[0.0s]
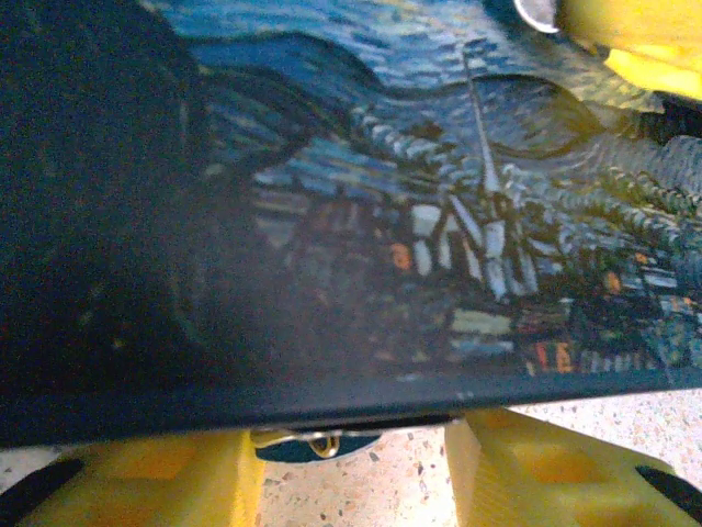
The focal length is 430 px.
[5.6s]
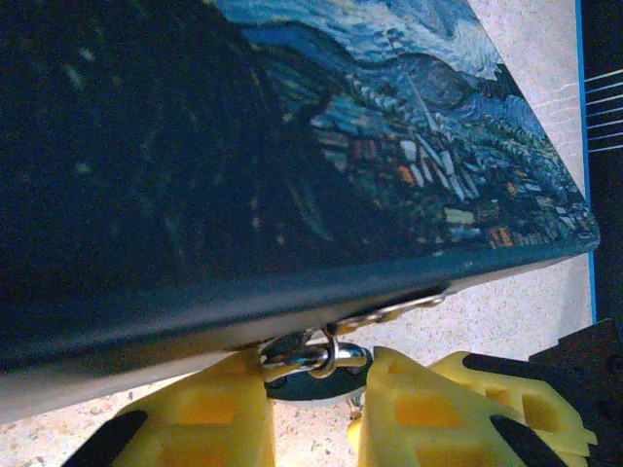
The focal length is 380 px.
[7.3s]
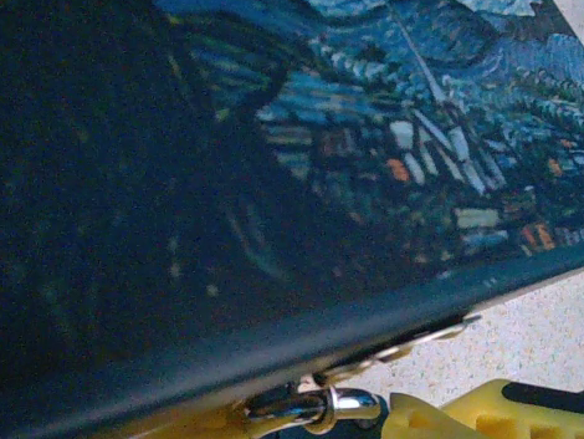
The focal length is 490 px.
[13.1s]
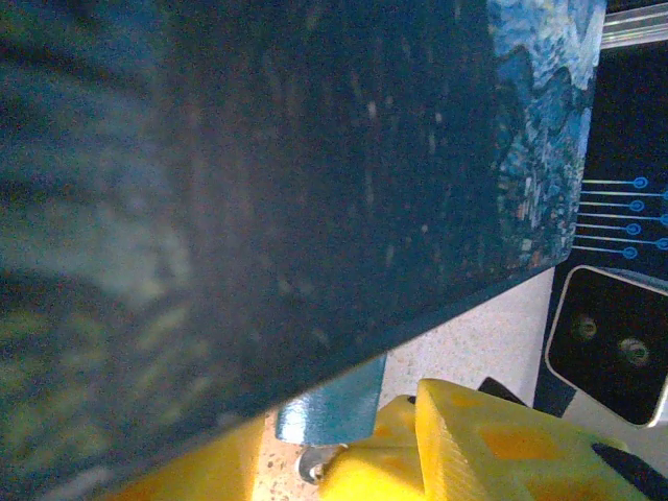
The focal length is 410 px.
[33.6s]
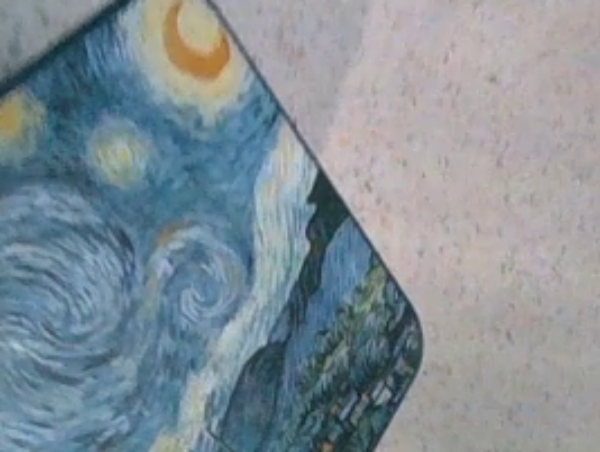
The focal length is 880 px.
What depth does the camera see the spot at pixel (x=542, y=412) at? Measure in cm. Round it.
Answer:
~42 cm
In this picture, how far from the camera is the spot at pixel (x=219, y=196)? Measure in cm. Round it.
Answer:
~21 cm
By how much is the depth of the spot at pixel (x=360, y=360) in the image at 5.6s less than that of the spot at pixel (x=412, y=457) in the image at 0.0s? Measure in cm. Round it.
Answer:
4 cm
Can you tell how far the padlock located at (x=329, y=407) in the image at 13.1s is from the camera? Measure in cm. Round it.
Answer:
~9 cm
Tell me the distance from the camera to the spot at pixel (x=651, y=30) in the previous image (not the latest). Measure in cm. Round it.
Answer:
~63 cm
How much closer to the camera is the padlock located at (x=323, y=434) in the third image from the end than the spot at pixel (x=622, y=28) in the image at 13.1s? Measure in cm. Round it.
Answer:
56 cm
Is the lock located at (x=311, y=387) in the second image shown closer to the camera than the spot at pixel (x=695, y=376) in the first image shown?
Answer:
No
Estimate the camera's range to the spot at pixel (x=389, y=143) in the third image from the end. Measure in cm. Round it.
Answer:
~7 cm
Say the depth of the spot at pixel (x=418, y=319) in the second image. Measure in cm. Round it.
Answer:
~25 cm
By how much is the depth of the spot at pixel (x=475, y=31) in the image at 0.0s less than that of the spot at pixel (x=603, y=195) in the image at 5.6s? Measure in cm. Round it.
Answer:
51 cm
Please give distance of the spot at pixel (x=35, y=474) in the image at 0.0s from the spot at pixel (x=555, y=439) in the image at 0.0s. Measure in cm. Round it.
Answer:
~8 cm
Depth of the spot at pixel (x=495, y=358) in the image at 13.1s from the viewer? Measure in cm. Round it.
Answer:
~38 cm
